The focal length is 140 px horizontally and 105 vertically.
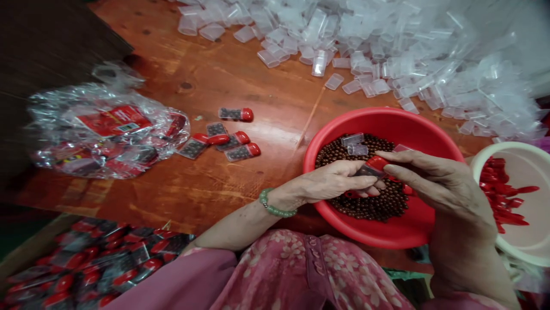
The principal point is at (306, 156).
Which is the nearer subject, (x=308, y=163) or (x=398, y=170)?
(x=398, y=170)

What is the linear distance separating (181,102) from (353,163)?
16.13 inches

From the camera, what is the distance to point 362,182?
0.550ft

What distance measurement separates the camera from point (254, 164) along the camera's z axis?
0.319 m

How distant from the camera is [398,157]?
0.524ft

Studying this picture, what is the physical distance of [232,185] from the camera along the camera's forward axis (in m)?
0.303

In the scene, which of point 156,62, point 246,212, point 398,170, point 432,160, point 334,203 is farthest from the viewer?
point 156,62

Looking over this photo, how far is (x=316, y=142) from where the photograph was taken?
235 mm

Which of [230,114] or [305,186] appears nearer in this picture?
[305,186]

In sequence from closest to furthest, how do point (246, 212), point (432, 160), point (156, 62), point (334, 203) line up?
point (432, 160) < point (246, 212) < point (334, 203) < point (156, 62)

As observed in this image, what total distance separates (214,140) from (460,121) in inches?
29.31

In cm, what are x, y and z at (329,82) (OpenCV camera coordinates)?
(6.4, -27.2, 38.5)

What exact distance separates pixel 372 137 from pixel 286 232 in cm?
34.5

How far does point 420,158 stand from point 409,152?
0.042 ft

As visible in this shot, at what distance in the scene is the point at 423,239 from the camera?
231 mm

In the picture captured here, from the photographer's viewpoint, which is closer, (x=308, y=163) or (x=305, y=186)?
(x=305, y=186)

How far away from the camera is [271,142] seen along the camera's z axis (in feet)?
1.095

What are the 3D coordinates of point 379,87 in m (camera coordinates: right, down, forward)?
(0.214, -0.268, 0.405)

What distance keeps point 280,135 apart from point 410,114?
282 mm

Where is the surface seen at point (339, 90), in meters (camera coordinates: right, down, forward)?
(0.094, -0.250, 0.396)

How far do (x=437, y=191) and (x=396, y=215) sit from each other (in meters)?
0.204

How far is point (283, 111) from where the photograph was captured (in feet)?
1.161

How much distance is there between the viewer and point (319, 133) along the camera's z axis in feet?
0.779
